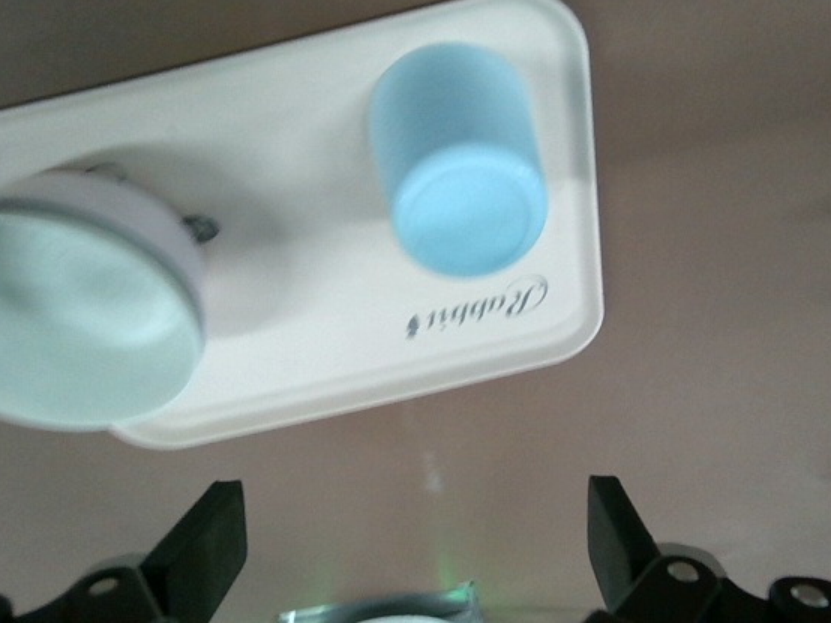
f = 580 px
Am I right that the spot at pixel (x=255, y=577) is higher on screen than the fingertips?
No.
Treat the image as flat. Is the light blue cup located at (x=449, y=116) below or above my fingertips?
In the image, the light blue cup located at (x=449, y=116) is above the fingertips.
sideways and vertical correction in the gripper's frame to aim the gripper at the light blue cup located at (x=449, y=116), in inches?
The gripper should go 0.3 in to the right and 4.4 in up.
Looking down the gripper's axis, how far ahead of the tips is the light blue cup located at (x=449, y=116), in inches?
2.0 in ahead.
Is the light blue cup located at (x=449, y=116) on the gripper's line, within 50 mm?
no
